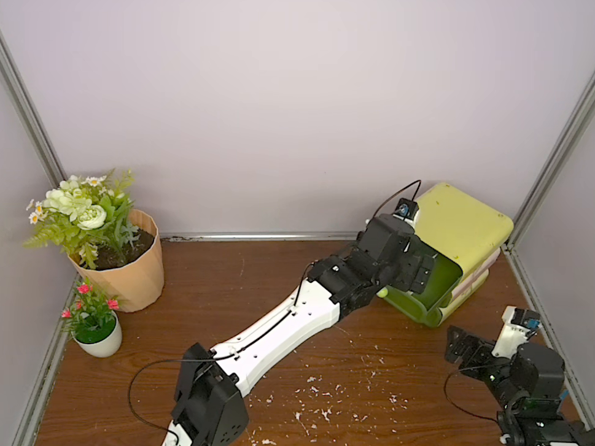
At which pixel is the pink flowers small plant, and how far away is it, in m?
(91, 318), 0.954 m
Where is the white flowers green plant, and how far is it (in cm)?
(91, 218), 84.4 cm
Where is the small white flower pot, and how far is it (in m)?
(107, 346), 0.949 m
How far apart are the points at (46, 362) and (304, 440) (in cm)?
63.8
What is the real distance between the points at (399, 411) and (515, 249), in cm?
65.5
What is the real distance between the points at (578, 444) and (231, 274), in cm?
80.4
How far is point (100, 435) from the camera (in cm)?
89.5
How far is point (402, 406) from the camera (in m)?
0.922
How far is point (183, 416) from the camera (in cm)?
60.9
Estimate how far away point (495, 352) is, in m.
0.742
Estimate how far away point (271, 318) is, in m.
0.589
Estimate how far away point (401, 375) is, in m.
0.972
